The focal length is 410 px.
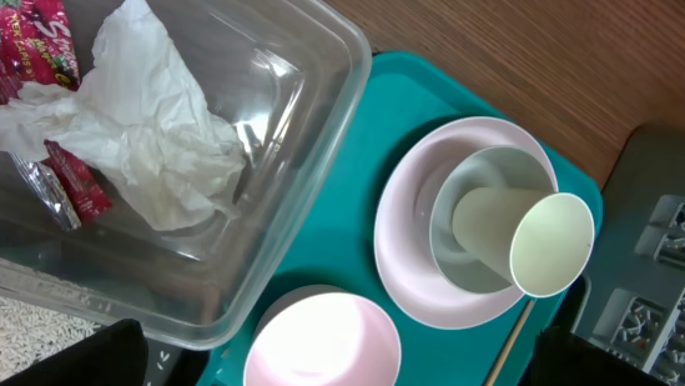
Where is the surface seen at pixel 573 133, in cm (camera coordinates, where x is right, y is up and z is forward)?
(22.8, 5.9, 39.8)

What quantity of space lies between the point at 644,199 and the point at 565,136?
0.310ft

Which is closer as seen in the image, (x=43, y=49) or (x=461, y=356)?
(x=43, y=49)

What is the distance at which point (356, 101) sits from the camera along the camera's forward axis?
21.2 cm

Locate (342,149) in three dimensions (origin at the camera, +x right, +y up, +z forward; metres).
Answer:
(0.000, 0.034, 0.321)

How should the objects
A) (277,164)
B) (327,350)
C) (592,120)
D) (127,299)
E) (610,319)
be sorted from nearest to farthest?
(127,299) < (277,164) < (327,350) < (610,319) < (592,120)

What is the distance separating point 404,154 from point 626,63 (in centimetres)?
26.3

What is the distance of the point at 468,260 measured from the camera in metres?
0.356

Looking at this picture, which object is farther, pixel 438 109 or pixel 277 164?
pixel 438 109

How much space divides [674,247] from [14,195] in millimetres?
507

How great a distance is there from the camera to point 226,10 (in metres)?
0.273

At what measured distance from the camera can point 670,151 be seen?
38.3cm

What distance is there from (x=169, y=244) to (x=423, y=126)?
8.63 inches

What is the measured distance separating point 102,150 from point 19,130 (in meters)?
0.040

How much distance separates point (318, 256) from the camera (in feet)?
1.080

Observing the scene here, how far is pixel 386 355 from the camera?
1.059 ft

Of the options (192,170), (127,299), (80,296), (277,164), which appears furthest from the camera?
(277,164)

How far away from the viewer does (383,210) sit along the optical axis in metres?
0.329

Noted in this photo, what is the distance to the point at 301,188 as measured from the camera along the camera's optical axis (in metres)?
0.215

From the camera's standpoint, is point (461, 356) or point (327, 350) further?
point (461, 356)

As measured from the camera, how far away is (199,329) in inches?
8.23

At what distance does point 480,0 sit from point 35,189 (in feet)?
1.148

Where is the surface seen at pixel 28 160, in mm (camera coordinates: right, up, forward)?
(-170, 18, 217)
